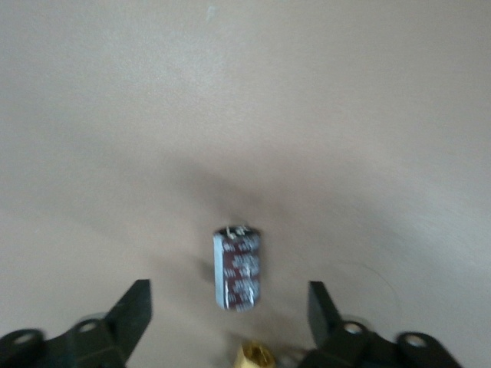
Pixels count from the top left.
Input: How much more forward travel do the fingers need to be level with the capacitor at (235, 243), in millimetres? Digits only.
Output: 20
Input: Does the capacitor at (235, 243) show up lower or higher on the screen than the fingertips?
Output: higher
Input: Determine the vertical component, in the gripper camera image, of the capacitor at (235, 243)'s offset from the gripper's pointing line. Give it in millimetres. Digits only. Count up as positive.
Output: 26
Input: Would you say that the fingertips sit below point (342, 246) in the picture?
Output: yes
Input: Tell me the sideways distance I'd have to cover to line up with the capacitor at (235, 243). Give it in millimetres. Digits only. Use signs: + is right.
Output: 3
